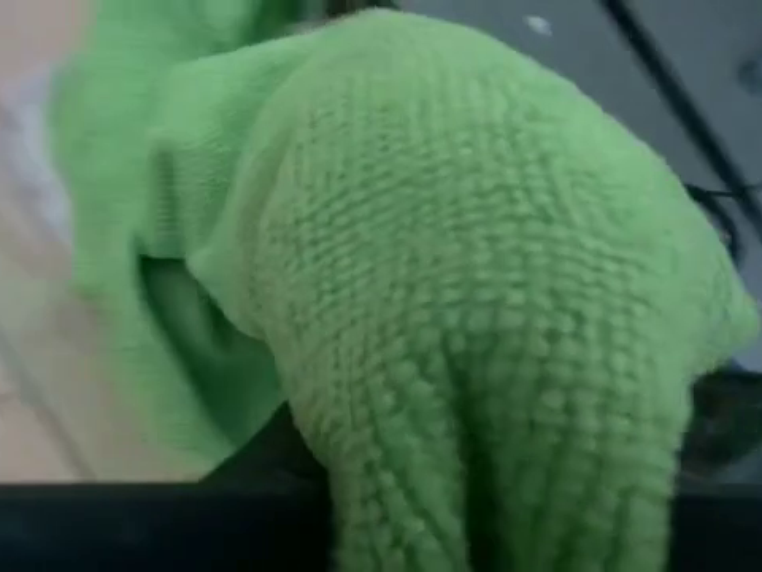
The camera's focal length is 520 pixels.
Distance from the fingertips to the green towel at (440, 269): 5.2 cm.
